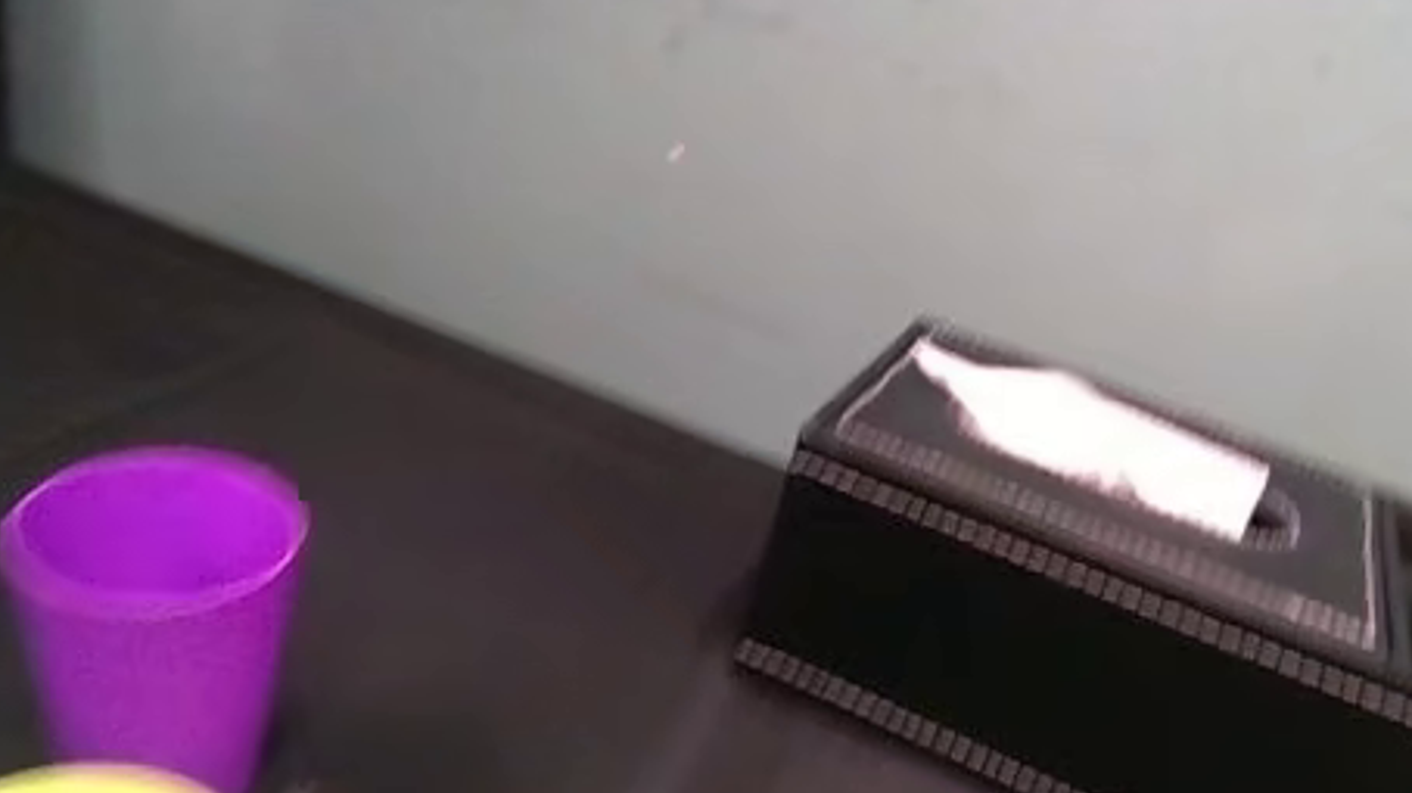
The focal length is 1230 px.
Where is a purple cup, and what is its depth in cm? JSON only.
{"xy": [147, 561], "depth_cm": 32.0}
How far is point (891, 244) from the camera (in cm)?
75.7
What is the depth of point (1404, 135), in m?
0.625
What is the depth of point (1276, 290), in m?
0.677
